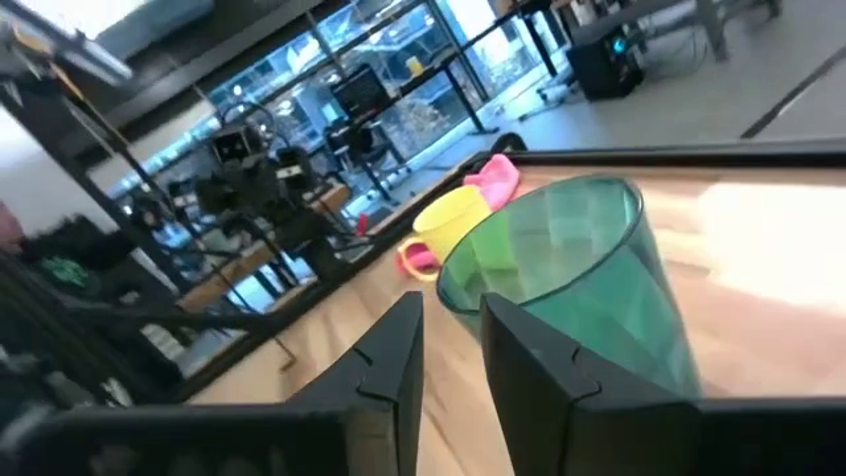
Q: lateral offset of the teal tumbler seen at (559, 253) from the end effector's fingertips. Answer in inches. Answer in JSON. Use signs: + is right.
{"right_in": 2.2}
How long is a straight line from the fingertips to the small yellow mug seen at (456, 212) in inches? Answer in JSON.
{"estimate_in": 16.4}
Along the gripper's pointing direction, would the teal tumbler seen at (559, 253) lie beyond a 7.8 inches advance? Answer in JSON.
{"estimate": false}
